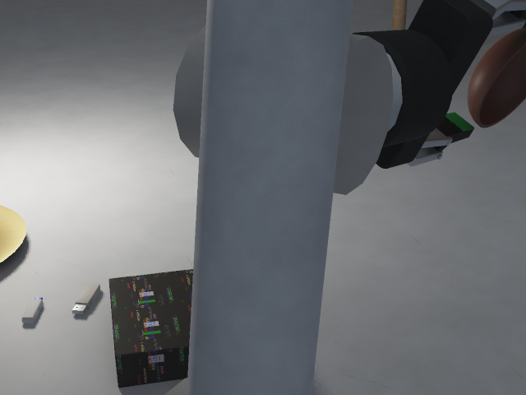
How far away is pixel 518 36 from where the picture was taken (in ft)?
1.968

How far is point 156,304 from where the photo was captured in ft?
2.479

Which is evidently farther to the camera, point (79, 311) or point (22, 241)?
point (22, 241)

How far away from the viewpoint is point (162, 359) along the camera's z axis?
693 millimetres

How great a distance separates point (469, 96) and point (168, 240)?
0.450 metres

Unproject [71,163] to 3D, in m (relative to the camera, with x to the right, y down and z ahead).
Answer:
(-0.289, -0.051, 1.186)

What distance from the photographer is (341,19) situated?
0.342 metres

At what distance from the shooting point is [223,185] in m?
0.358

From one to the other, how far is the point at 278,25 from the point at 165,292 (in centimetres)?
48.8

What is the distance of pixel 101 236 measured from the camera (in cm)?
96.5

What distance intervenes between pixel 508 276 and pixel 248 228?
58.5cm

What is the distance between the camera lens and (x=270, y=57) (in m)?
0.333

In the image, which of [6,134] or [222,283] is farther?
[6,134]

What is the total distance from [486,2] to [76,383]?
1.531 feet

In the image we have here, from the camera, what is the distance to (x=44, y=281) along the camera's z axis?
86.8cm

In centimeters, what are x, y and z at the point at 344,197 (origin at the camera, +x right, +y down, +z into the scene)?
(11.0, -0.1, 106.4)

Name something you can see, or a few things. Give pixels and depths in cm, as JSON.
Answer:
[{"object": "plug", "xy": [32, 310], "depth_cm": 79.9}]

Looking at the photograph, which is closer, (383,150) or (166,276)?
(383,150)
